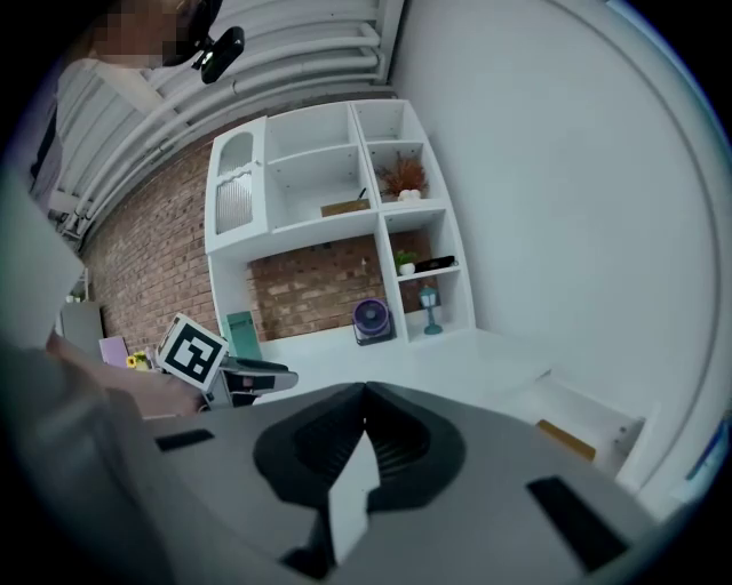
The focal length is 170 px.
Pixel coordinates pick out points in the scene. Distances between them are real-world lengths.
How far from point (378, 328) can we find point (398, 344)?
104 mm

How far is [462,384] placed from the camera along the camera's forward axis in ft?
1.063

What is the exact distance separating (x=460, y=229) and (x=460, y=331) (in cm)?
48.8

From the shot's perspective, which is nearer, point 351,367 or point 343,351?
point 351,367

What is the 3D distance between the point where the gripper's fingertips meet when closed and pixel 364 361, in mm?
489

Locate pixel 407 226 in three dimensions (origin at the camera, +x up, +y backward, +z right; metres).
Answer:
(0.313, -0.756, 0.183)

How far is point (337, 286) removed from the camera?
889mm

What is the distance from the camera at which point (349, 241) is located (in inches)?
34.89

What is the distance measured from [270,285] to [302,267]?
0.201m

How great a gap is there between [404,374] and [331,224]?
56.5 centimetres

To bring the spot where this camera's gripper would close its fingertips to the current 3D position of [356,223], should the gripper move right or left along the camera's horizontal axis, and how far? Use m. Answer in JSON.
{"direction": "left", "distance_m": 0.040}

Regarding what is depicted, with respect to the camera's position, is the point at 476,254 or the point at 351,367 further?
the point at 476,254

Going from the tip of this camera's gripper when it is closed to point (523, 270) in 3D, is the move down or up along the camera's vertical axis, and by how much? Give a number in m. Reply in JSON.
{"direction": "up", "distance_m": 0.137}

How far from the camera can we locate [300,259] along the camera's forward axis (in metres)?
0.866

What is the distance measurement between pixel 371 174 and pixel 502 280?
65.7 centimetres

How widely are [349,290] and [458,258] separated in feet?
1.766

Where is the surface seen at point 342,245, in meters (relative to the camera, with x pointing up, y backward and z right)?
(0.261, -0.884, -0.134)

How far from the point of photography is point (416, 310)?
88.4 cm

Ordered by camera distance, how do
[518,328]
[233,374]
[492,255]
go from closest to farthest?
1. [233,374]
2. [518,328]
3. [492,255]

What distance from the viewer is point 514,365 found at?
322 mm

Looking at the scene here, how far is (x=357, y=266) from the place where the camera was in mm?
895

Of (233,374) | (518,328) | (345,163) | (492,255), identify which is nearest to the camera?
(233,374)

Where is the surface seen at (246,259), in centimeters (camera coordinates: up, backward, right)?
(17.3, -75.1, -60.7)

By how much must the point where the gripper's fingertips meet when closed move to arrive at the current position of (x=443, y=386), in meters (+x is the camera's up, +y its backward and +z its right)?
(-0.151, -0.232, 0.173)

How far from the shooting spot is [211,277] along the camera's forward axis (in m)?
0.544

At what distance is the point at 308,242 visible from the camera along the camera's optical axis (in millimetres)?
761

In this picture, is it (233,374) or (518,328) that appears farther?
(518,328)
